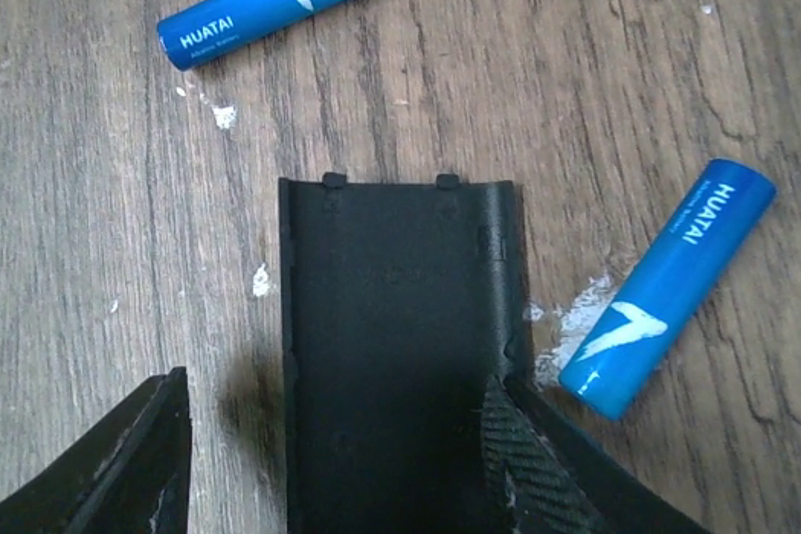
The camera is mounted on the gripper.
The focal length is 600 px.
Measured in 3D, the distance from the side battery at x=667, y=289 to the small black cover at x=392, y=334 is 4 cm.
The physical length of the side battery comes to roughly 4 cm.
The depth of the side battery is 9 cm.
